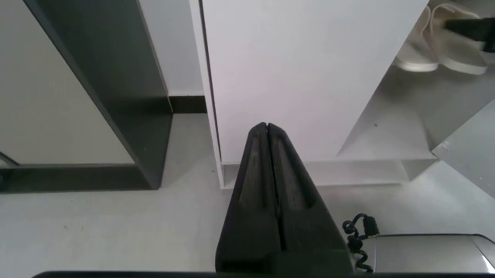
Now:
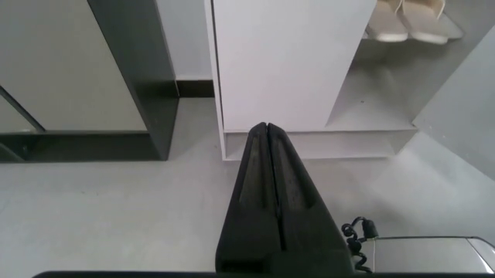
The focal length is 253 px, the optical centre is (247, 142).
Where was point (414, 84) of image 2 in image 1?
[435, 108]
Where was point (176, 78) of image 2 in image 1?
[169, 94]
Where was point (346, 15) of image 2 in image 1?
[370, 46]
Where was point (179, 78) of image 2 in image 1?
[172, 94]
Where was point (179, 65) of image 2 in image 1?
[171, 80]
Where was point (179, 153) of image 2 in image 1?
[173, 179]
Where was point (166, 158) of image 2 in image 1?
[158, 186]
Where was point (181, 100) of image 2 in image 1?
[175, 116]
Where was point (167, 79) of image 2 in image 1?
[159, 95]
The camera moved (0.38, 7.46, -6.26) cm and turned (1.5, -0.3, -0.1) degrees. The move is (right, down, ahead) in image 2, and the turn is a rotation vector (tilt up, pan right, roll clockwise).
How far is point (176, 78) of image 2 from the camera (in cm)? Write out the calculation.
Same point in image 1: (169, 94)
Lens distortion: small
With the camera's turn undone = (169, 94) rotated by (-1.5, 0.3, 0.1) degrees = (171, 101)
Disparity in y = 101 − 78 = 23 px
Pixels from centre = 101 − 142 = -41 px
Depth = (focal length × move down − pixels from centre × move ahead) ÷ disparity = (253 × 7.46 − (-41) × (-6.26)) ÷ 23 = (1887.38 − 256.66) ÷ 23 = 1630.72 ÷ 23 = 70.9 cm
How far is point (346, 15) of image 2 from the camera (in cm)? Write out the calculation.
Same point in image 1: (370, 46)
Lens distortion: small
With the camera's turn undone = (370, 46) rotated by (-1.5, 0.3, 0.1) degrees = (371, 53)
Disparity in y = 53 − 15 = 38 px
Pixels from centre = 53 − 142 = -89 px
Depth = (focal length × move down − pixels from centre × move ahead) ÷ disparity = (253 × 7.46 − (-89) × (-6.26)) ÷ 38 = (1887.38 − 557.14) ÷ 38 = 1330.24 ÷ 38 = 35.0 cm
